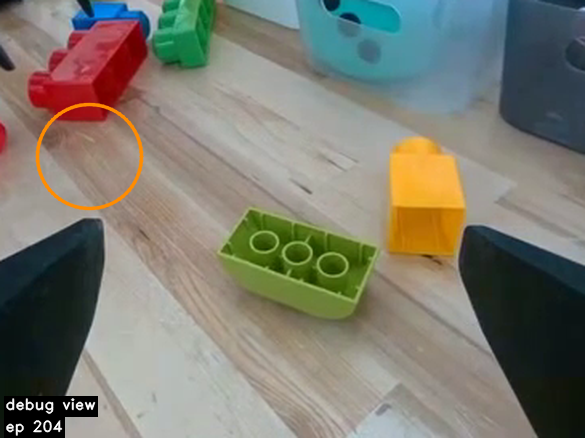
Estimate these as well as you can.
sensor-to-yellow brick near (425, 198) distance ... 23 cm
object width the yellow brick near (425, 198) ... 3 cm
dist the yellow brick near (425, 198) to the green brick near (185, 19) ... 25 cm
